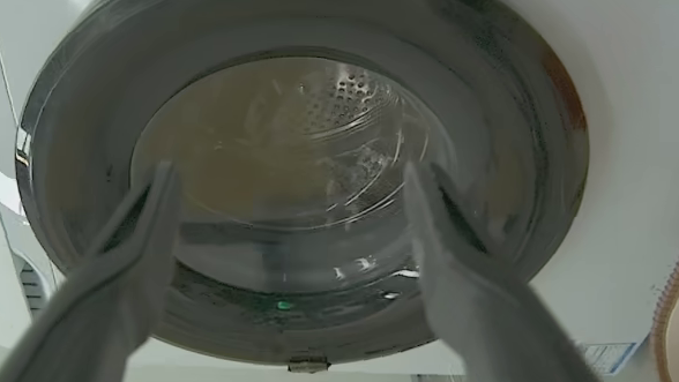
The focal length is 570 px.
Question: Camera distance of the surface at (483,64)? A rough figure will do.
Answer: 42 cm

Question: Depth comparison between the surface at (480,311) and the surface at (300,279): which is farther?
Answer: the surface at (300,279)

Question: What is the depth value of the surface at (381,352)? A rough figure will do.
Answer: 67 cm

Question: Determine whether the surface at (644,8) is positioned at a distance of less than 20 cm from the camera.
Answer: nope

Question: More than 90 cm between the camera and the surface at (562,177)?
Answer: nope

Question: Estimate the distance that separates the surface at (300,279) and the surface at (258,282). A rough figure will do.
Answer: 5 cm

